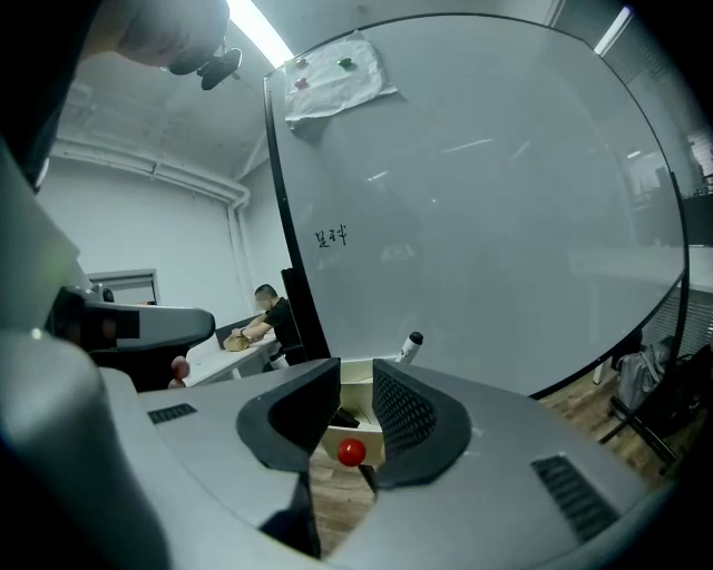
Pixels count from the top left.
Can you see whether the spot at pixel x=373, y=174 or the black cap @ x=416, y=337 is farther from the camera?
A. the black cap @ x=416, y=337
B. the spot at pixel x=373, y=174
B.
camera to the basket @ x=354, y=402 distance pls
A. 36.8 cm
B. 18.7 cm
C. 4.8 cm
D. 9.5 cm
B.
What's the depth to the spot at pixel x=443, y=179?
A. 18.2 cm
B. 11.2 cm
A.
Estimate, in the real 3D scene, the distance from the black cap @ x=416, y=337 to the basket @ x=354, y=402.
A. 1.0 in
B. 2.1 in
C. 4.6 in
C.
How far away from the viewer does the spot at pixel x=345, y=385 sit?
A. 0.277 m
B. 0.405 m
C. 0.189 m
C.
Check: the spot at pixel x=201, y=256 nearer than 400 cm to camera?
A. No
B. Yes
B.
